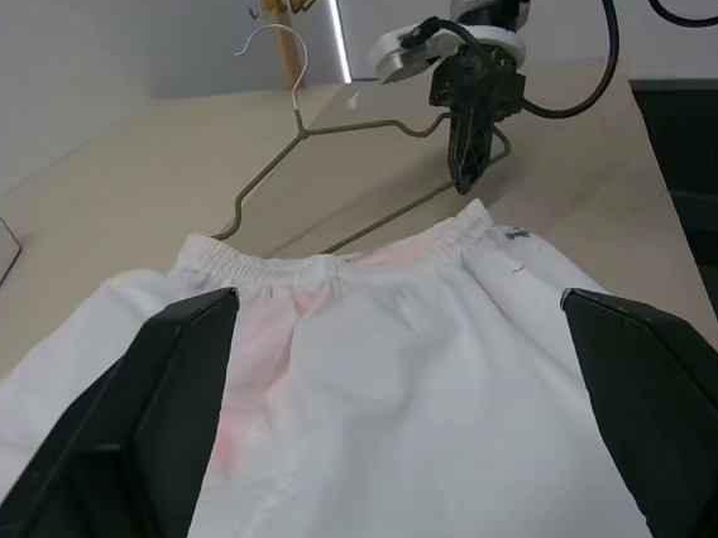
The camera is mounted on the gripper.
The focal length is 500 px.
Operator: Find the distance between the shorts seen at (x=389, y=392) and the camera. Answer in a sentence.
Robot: The estimated depth of the shorts seen at (x=389, y=392) from the camera is 0.29 m.
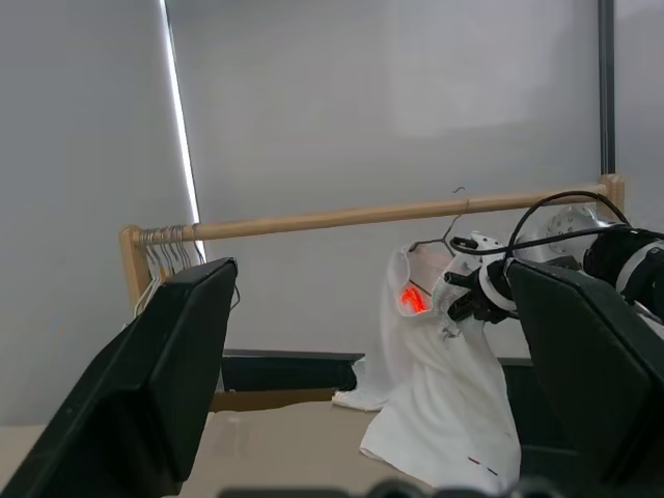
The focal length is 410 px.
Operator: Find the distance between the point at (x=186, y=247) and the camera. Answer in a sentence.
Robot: The estimated depth of the point at (x=186, y=247) from the camera is 0.91 m.
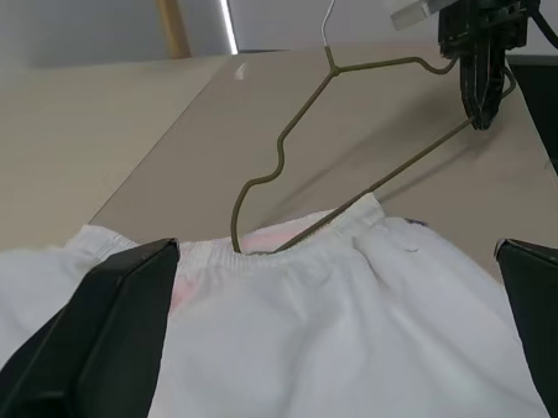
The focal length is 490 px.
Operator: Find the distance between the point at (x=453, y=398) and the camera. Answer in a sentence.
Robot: The estimated depth of the point at (x=453, y=398) from the camera is 0.24 m.
